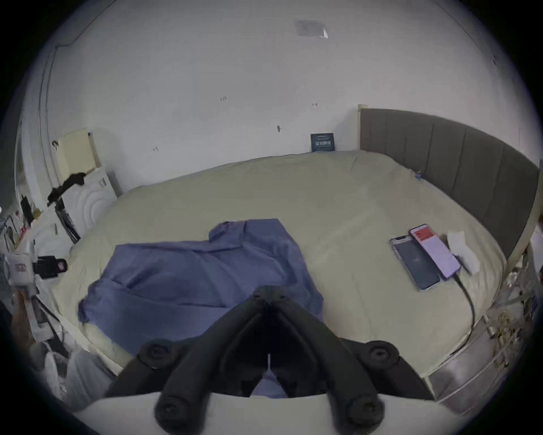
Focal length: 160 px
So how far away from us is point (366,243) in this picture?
0.312 meters.
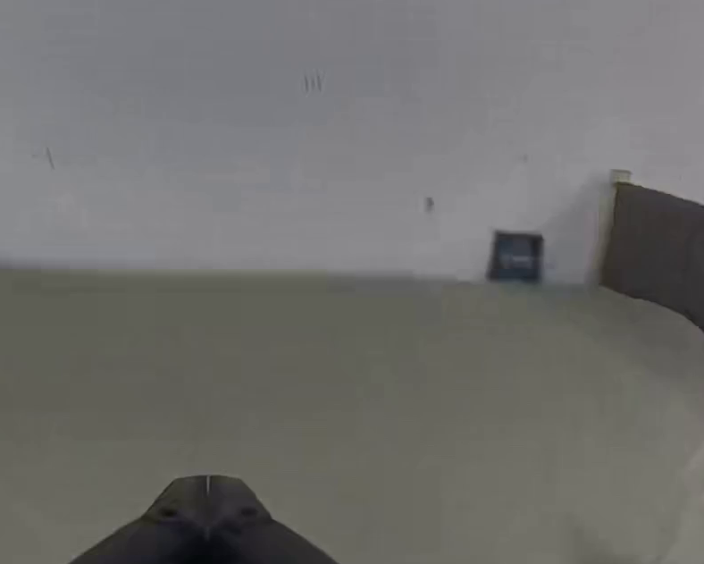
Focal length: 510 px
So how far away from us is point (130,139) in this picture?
1.049 meters.
